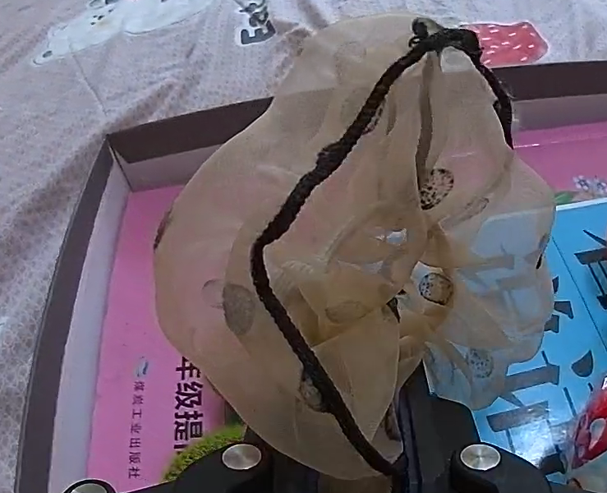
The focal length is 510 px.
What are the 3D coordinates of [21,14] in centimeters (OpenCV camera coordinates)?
(-27.9, -21.6, 39.8)

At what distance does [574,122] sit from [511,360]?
0.496 feet

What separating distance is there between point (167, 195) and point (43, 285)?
6.6cm

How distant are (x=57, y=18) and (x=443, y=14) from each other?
1.030ft

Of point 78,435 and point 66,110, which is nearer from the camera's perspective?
point 78,435

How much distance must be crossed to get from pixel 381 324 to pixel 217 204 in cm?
3.1

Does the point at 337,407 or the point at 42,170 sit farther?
the point at 42,170

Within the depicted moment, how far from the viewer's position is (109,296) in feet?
0.60

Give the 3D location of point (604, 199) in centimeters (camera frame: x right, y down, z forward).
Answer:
(11.9, -1.8, 17.6)

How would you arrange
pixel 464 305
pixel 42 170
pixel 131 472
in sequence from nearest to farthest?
pixel 464 305 < pixel 131 472 < pixel 42 170

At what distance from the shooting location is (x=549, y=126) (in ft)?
0.68

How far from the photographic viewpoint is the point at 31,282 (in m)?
0.19

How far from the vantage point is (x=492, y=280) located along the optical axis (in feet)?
0.32

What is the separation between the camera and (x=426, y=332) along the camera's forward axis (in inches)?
3.65

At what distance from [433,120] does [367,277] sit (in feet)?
0.09

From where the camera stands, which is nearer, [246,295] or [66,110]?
[246,295]

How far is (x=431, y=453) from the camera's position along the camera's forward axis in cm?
7.9

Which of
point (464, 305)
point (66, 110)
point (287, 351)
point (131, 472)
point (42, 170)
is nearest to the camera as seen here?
point (287, 351)

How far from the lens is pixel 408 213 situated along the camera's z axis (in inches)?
3.07

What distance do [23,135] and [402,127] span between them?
260 mm

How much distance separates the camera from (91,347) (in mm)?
163

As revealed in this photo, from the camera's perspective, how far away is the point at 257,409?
0.07 m

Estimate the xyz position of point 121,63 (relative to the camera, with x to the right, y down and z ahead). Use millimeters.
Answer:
(-119, -114, 294)
